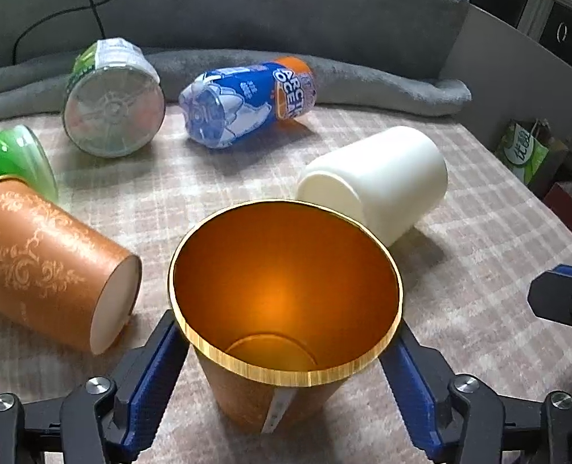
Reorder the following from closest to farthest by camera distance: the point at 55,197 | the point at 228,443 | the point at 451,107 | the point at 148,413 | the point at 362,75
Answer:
the point at 148,413 < the point at 228,443 < the point at 55,197 < the point at 362,75 < the point at 451,107

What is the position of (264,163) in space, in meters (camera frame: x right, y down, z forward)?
(-0.018, -0.058, 0.295)

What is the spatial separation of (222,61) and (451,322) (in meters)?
0.32

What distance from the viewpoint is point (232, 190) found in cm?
26.2

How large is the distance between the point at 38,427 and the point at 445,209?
1.080ft

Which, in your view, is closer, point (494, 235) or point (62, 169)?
point (62, 169)

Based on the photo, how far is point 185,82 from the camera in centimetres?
32.8

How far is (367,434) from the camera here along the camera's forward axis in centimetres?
15.0

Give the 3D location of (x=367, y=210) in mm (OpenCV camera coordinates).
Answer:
(44, -12, 187)

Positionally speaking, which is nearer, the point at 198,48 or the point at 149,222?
the point at 149,222

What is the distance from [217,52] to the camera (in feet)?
1.10

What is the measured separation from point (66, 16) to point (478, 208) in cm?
47.2

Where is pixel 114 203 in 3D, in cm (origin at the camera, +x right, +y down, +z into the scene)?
(-12.2, -2.0, 22.7)

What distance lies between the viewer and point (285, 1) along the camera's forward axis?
337 mm

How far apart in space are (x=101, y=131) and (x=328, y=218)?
0.20m

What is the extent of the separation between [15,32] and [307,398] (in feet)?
1.36

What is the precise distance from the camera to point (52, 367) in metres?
0.14

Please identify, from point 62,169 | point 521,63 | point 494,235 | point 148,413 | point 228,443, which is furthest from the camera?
point 521,63

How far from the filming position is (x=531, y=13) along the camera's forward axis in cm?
128.3

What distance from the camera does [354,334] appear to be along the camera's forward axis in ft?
0.42

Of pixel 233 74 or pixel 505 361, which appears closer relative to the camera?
pixel 505 361

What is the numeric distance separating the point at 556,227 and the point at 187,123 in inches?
16.57

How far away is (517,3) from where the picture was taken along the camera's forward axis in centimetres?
125.4
